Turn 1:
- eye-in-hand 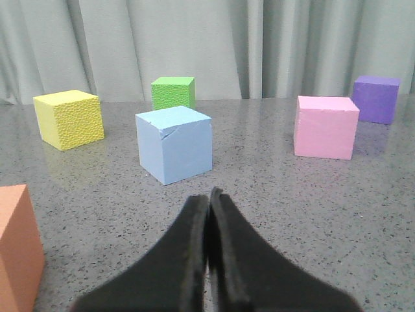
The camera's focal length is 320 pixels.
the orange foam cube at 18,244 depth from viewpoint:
17.7 cm
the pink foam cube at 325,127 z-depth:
36.1 cm
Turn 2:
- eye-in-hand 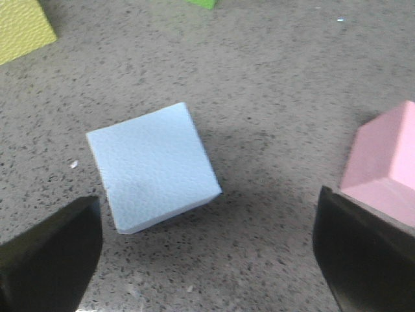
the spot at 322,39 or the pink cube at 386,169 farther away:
the spot at 322,39
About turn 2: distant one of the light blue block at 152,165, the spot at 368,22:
the spot at 368,22
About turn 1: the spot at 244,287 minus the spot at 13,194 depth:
-12.8 cm
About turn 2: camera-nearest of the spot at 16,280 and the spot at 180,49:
the spot at 16,280
